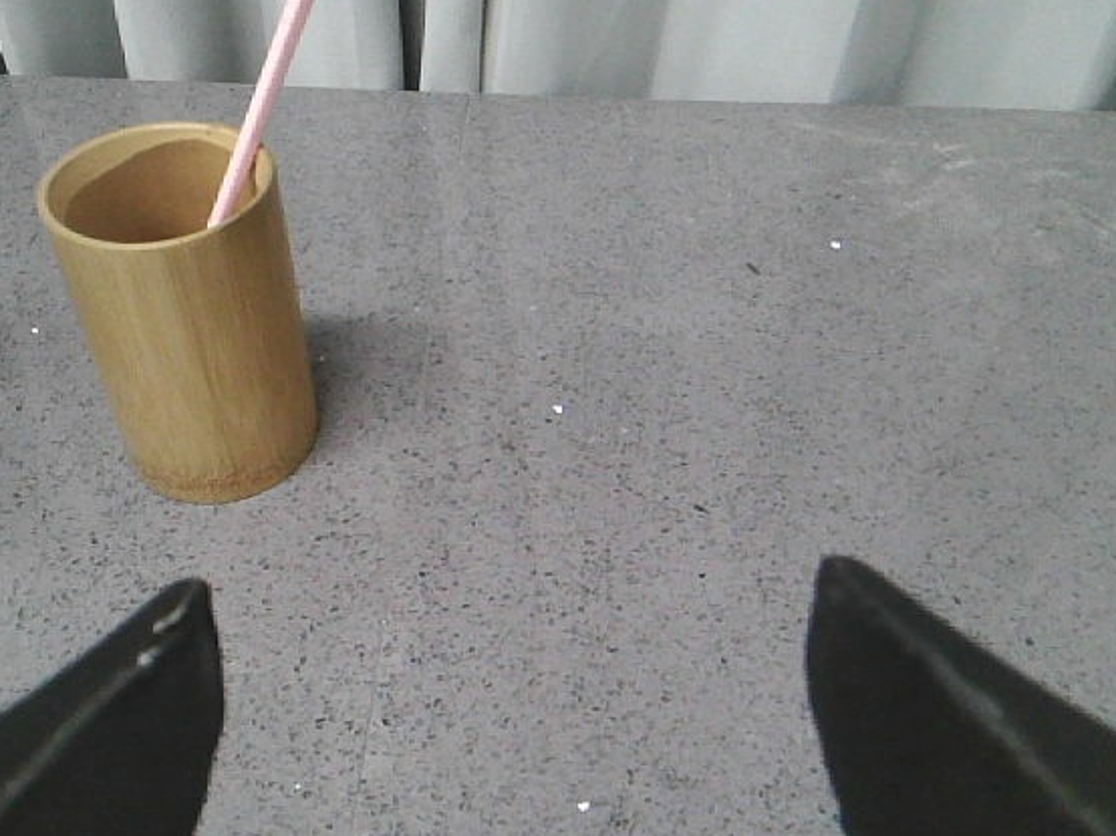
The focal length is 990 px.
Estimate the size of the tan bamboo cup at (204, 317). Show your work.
Physical size ≈ 14.7 cm
Edge pixels: (135, 128), (267, 487)
Apparent size = √((267 − 135)² + (487 − 128)²) = 382 px
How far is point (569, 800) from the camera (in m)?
0.32
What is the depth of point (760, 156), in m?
0.62
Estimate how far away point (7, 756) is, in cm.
7.7
